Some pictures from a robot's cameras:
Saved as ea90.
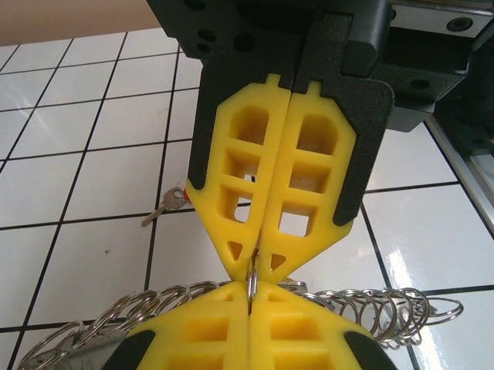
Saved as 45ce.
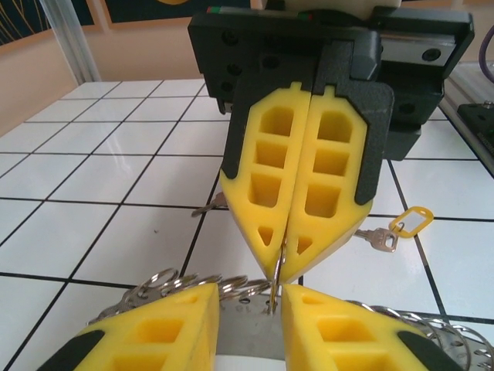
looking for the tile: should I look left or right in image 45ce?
Left
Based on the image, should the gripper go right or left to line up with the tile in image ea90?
Right
